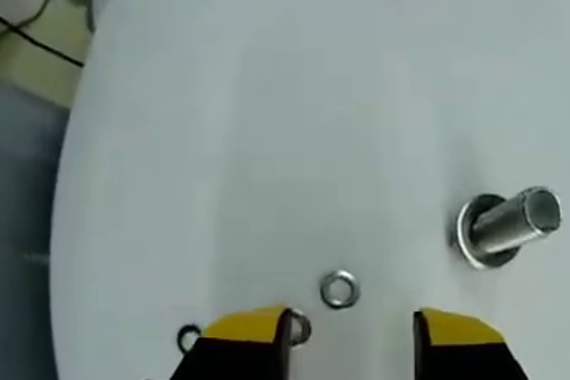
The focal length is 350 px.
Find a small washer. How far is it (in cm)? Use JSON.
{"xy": [342, 292], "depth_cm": 15.7}
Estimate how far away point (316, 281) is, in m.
0.16
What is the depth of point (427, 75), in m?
0.20
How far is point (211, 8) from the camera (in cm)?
22.2
